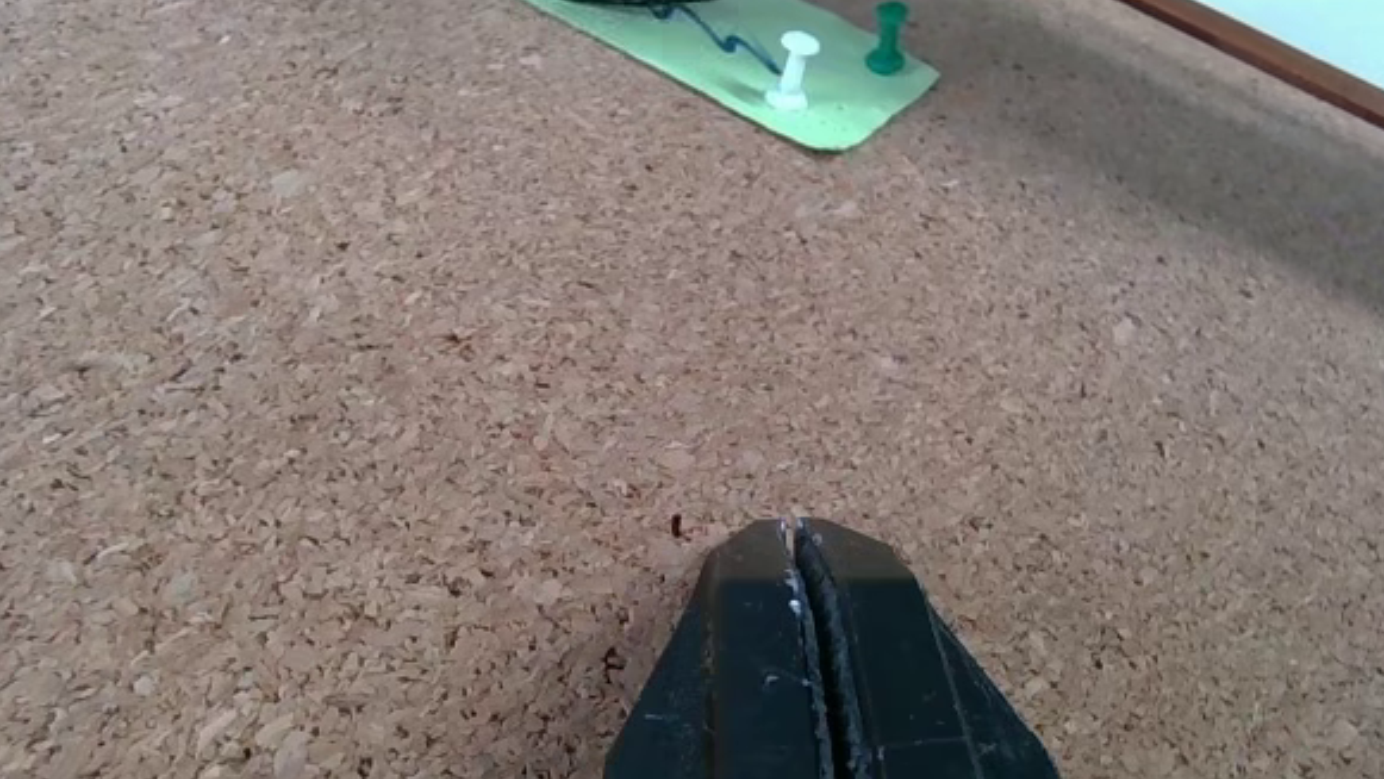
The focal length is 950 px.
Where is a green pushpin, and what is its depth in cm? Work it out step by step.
Location: (889, 39)
Edges: (886, 1), (886, 75)
Size in the image = 75 - 1 = 74 px
Physical size ≈ 1.4 cm
Distance = focal length × physical size / size in the image = 950 × 1.4 / 74 = 18.0 cm
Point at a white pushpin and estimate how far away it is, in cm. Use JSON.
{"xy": [789, 70], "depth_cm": 17.1}
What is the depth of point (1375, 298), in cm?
17.9
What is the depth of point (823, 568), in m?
0.089
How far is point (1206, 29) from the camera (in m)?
0.239
